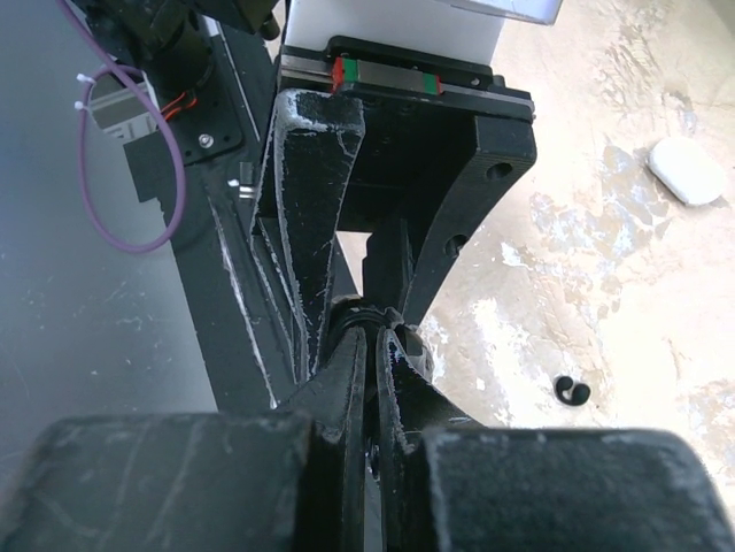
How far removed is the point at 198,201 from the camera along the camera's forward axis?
431 millimetres

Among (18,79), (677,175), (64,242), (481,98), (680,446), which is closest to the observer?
(680,446)

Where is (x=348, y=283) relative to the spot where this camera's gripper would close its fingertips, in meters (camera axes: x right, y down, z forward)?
(-0.024, -0.018, 0.264)

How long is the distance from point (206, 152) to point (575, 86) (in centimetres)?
36.1

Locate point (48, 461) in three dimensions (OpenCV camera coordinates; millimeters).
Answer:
(-23, 13, 32)

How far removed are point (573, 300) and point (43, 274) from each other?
496mm

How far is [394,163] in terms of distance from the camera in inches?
5.82

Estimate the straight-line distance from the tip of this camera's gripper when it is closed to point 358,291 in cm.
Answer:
26.3

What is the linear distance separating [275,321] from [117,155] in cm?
23.5

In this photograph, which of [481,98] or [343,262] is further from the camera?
[343,262]

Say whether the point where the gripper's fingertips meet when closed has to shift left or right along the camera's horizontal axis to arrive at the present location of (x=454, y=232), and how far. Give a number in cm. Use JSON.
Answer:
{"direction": "right", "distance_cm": 2.8}

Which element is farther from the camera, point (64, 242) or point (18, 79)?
point (18, 79)

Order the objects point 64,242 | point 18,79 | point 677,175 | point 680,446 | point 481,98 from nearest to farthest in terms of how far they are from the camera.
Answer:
1. point 680,446
2. point 481,98
3. point 677,175
4. point 64,242
5. point 18,79

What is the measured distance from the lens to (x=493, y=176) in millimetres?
135

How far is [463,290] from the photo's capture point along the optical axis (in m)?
0.404

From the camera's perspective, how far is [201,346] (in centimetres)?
40.6

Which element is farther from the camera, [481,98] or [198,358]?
[198,358]

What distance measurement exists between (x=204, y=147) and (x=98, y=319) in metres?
0.190

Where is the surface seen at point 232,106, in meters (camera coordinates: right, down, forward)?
(-0.142, -0.174, 0.443)

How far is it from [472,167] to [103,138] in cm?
45.6

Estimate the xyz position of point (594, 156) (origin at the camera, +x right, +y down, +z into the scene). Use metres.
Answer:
(0.202, -0.117, 0.416)

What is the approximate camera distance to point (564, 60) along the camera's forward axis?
43.5 centimetres

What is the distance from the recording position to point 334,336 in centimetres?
15.9

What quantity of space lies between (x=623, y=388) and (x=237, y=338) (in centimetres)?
33.7

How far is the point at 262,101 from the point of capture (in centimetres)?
44.9

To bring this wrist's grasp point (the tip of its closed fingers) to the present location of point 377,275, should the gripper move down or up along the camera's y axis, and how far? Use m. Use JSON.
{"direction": "up", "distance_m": 0.021}

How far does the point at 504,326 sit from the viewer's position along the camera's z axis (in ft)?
1.298
